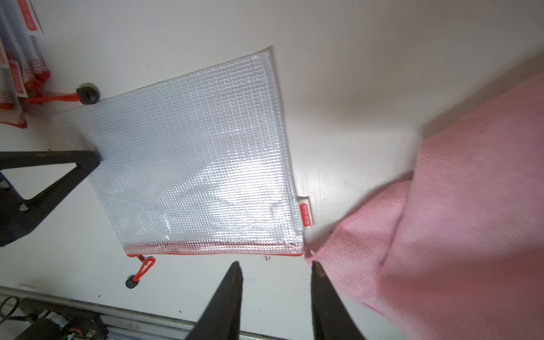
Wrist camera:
The spot at pixel (266,36) is how far from the camera, in mm?

132 millimeters

How far apart are the pink cloth at (442,221) and the spot at pixel (122,279) in real space, point to point, in mm?

388 millimeters

Find the depth of the pink cloth at (442,221). [mm]

133 millimeters

Checking: how far is the spot at pixel (56,328) from my camera right now, in mm?

356 millimeters

Would the spot at pixel (122,279) be farther from the viewpoint than the spot at pixel (274,87)? True or false?

True

Out of the spot at pixel (260,117) and the spot at pixel (295,326), which one is the farther away?

The spot at pixel (295,326)

how far away is the spot at pixel (171,240) from the camera in this shot
[mm]

221 millimeters

Estimate the true distance between the spot at pixel (56,328) and the spot at pixel (295,326). [mm]

458 millimeters

